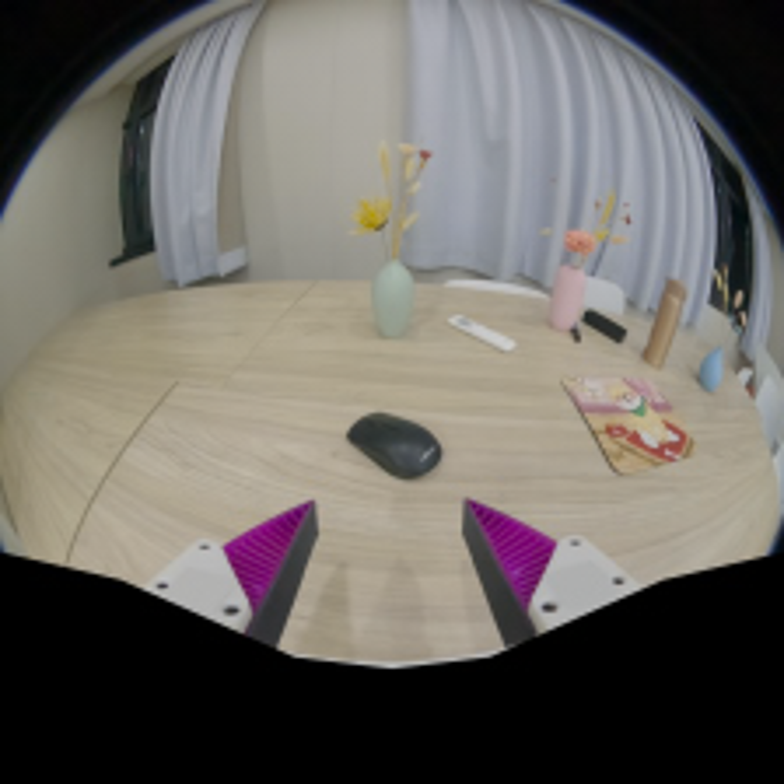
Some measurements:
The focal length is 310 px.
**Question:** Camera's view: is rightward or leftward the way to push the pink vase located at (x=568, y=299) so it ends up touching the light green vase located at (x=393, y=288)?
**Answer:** Leftward

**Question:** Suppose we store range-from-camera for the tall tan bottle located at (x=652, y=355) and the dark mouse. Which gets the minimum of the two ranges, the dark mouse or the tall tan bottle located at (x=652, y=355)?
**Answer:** The dark mouse

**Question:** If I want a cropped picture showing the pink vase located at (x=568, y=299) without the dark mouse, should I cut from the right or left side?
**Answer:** Left

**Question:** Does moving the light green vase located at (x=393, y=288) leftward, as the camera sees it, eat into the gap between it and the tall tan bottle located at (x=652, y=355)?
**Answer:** No

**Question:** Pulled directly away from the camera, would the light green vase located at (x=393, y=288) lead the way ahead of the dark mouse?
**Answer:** Yes

